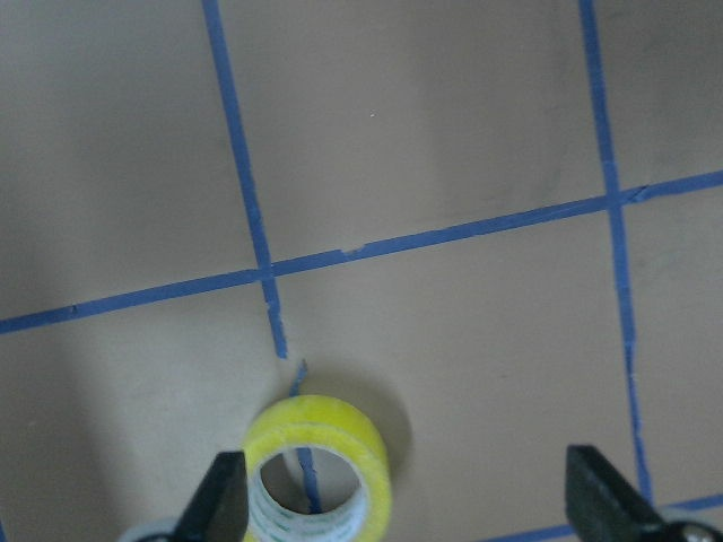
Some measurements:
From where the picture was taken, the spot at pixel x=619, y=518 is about 11.4 centimeters away.
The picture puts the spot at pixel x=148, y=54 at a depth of 34.2 centimeters.
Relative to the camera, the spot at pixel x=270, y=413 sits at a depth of 36.5 centimeters.
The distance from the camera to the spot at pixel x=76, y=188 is 35.3 centimeters.
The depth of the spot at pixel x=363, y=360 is 37.5 centimeters.
